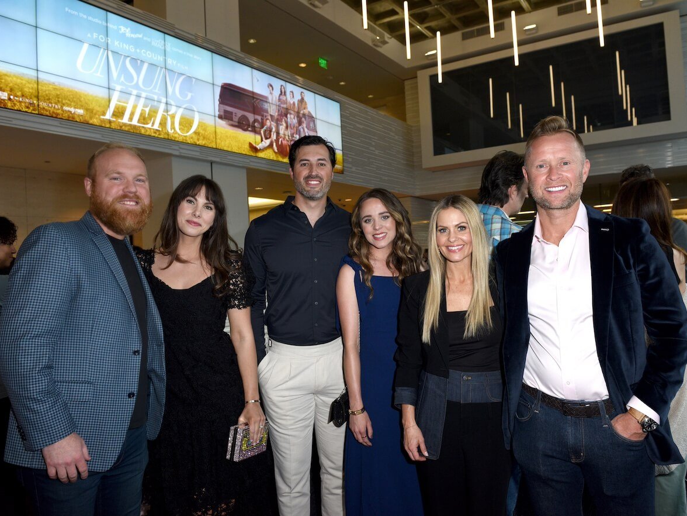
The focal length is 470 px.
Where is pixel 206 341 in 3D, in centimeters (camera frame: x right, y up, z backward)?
(-64, -39, -219)

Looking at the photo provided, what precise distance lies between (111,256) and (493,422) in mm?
1662

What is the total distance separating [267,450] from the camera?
2.77 meters

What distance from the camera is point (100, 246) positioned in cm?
179

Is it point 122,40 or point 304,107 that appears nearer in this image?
point 122,40

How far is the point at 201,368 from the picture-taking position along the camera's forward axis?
218 centimetres

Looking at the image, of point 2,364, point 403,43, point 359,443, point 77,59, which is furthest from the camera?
point 403,43

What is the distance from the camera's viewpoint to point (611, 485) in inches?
66.0

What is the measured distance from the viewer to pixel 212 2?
8567mm

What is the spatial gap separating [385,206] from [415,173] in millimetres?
12027

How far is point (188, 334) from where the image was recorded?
2.15 metres

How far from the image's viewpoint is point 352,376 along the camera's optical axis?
2375mm

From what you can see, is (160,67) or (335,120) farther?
(335,120)

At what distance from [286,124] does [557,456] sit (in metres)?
9.04

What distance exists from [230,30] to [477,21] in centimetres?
689

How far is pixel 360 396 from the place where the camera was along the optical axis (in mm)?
2378

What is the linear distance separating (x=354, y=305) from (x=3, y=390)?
104 inches

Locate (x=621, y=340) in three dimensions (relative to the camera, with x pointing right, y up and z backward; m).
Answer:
(0.98, -0.29, -1.65)

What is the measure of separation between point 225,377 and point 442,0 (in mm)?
11329

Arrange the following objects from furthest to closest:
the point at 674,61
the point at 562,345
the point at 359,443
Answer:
1. the point at 674,61
2. the point at 359,443
3. the point at 562,345

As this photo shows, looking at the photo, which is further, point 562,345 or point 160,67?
point 160,67

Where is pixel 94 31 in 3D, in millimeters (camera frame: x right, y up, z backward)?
(-3444, 3136, -6553)

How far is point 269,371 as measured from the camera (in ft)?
8.41
